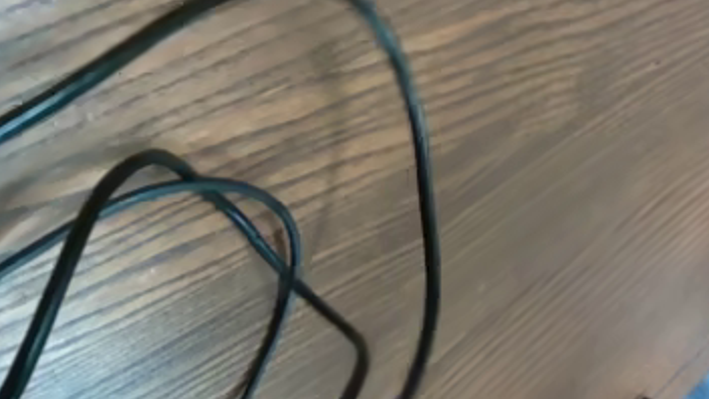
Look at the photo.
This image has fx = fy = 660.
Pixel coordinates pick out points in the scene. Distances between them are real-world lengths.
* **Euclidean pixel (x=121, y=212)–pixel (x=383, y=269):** 134mm
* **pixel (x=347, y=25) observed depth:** 247mm
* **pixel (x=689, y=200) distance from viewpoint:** 523mm
